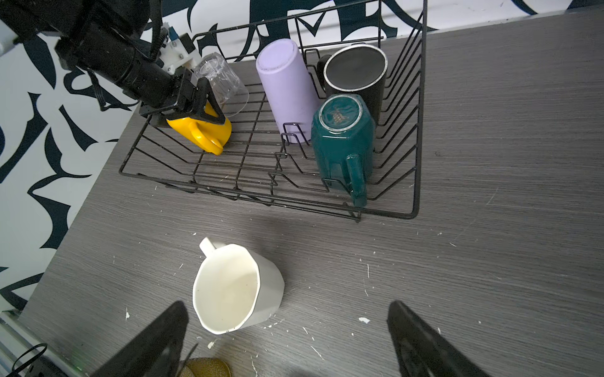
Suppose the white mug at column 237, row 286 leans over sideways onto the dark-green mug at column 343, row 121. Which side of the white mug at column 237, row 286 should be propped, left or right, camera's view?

right

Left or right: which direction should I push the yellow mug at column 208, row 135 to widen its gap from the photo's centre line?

left

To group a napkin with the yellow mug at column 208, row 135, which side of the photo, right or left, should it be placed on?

left

